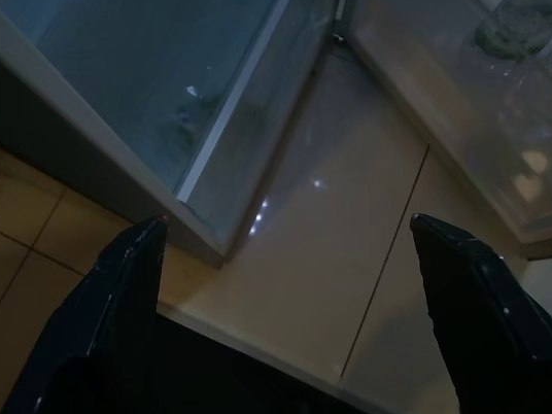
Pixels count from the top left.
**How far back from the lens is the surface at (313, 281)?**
76.6 centimetres

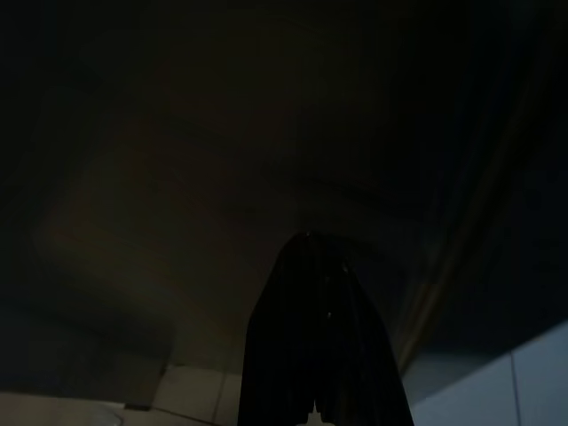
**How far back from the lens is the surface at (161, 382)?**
87.6 centimetres

